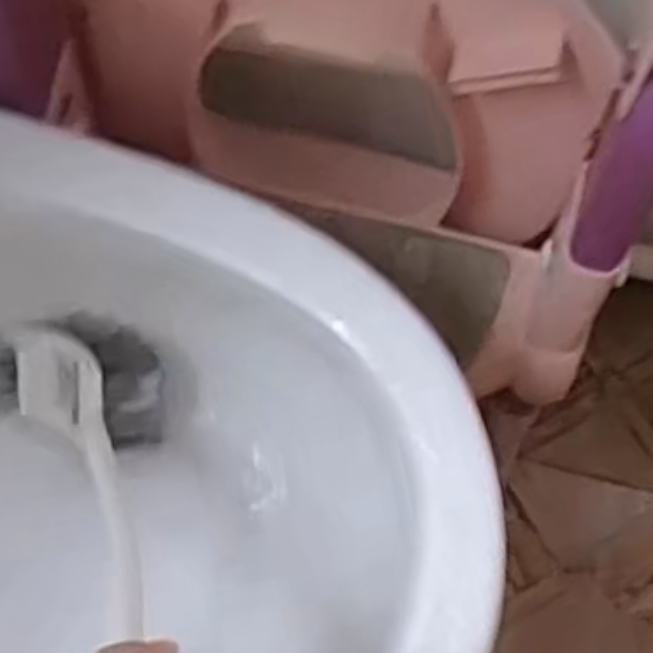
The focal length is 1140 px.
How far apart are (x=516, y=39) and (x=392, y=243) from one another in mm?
160

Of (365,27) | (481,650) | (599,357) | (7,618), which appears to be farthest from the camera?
(599,357)

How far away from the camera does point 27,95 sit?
55.3 cm

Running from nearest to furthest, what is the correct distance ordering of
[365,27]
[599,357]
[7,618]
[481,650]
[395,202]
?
[481,650] → [365,27] → [7,618] → [395,202] → [599,357]

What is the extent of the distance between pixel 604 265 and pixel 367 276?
0.12 m

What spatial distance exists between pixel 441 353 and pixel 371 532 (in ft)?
0.47

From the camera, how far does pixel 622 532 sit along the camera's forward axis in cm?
85.3

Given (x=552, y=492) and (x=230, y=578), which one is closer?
(x=230, y=578)

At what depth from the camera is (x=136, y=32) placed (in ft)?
1.95

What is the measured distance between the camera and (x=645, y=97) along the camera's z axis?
0.46 m

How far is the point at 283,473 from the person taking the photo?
0.62 meters

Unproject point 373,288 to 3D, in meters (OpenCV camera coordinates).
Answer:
(0.021, -0.017, 0.516)

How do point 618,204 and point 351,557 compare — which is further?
point 351,557

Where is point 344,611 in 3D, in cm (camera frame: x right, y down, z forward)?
(1.0, 15.0, 59.9)

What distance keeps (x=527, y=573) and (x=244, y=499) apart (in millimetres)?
300

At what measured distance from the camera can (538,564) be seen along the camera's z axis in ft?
2.77

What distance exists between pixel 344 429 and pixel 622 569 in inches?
13.13

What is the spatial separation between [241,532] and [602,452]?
0.37 metres

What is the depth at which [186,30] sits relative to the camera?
1.881 ft

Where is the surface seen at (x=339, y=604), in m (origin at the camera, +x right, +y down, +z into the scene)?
(0.007, 0.146, 0.601)

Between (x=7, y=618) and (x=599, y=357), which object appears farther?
(x=599, y=357)

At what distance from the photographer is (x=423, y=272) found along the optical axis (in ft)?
2.16

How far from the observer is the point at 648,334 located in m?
0.90
